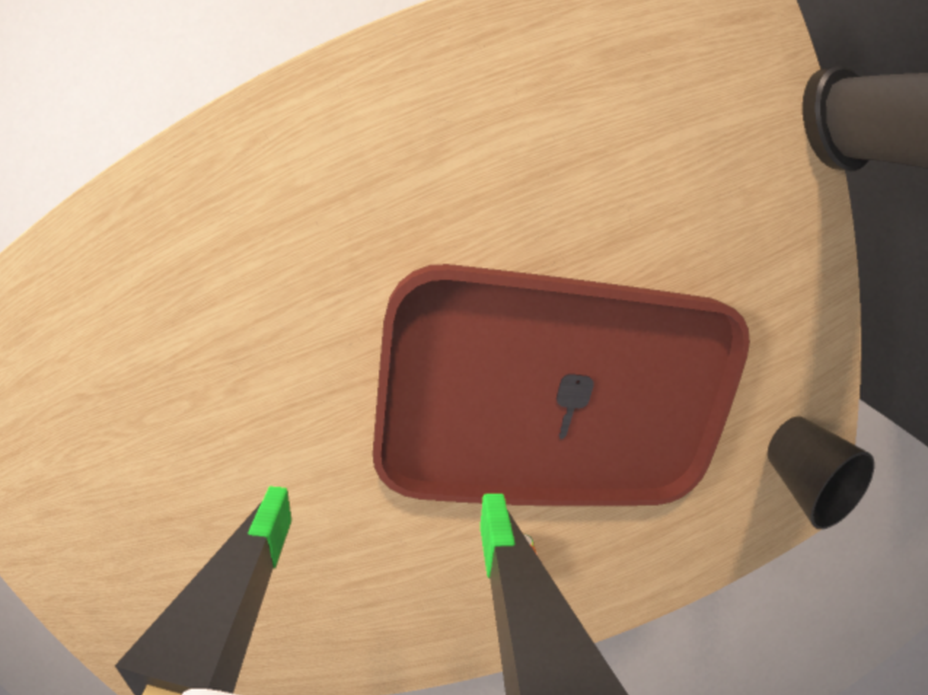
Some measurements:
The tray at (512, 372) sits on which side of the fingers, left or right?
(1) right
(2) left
1
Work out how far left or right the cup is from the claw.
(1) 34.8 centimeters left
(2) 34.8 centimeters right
2
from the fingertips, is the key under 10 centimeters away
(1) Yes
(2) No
2
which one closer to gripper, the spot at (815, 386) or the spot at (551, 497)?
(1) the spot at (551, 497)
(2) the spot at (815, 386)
1
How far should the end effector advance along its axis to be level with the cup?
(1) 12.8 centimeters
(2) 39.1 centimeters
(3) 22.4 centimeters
1
